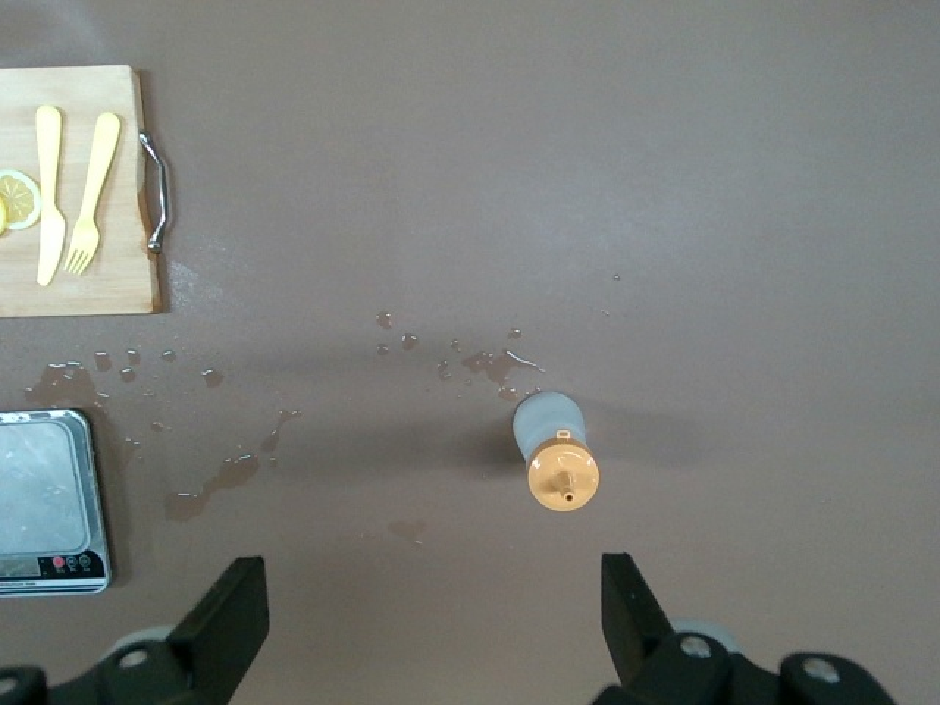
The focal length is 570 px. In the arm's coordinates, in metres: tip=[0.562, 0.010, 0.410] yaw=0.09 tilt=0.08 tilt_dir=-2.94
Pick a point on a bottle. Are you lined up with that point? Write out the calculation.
Bottle: at (547, 422)
Going straight down, the gripper lands at: (490, 362)
Offset right in the image ≈ 0.052 m
Offset up in the image ≈ -0.038 m
Image right, in the arm's axes = (cos(yaw), sin(yaw)) = (cos(0.09), sin(0.09)) = (0.996, 0.090)
Image up, in the arm's axes = (-sin(yaw), cos(yaw)) = (-0.090, 0.996)
Move = offset right * image right + offset up * image up = 0.052 * (0.996, 0.090) + (-0.038) * (-0.090, 0.996) = (0.055, -0.033) m
New position = tip + move = (0.562, 0.010) + (0.055, -0.033) = (0.617, -0.023) m
Length of the move = sqrt(0.055^2 + (-0.033)^2) = 0.064 m
Lined up (within 0.02 m)? 0.064 >= 0.02, so no
